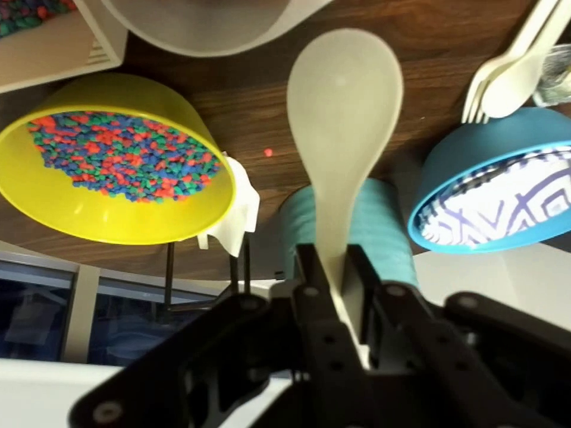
Depth comparison of the surface at [138, 47] and the surface at [117, 182]: the farther is the surface at [117, 182].
The actual distance between the surface at [37, 252] and the surface at [117, 182] is close to 23.5 cm.
When the surface at [273, 113] and the surface at [325, 29] are compared by camera distance, the farther is the surface at [273, 113].
When the surface at [191, 63] and the surface at [37, 252] are compared by distance to the camera, the closer is the surface at [191, 63].
From the viewpoint of this photo, the surface at [342, 299] is 16.3 cm away.
Measured in 3D, the distance from the surface at [342, 299] to the surface at [191, 63] is 22.1 cm.
